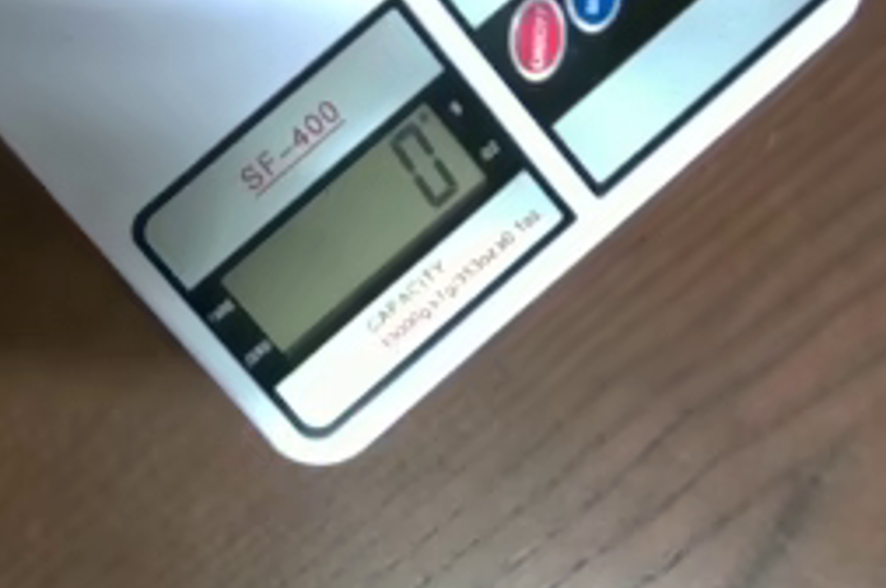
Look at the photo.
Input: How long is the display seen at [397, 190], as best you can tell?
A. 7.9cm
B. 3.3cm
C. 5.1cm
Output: C
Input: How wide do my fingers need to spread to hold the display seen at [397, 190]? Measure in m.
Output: 0.019m
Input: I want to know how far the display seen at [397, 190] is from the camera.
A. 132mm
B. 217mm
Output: B
